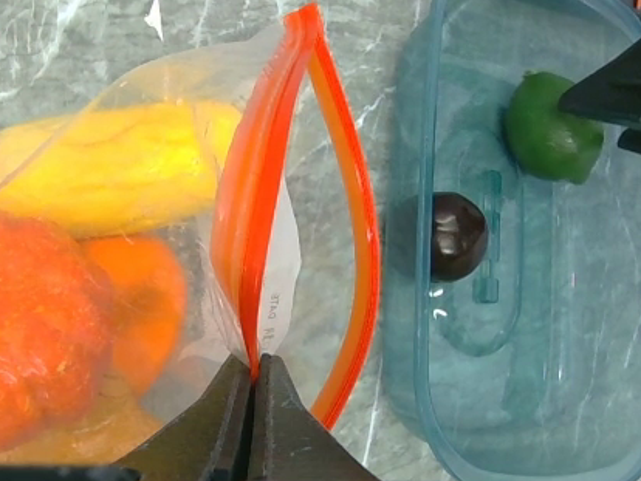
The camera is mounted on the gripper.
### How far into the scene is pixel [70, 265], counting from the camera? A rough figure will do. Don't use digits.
twenty-one centimetres

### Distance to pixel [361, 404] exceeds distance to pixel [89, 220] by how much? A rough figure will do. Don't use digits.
eighteen centimetres

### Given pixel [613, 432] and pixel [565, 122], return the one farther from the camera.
pixel [613, 432]

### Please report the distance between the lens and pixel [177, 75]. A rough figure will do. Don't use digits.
thirty-six centimetres

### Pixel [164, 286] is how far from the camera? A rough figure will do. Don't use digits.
twenty-five centimetres

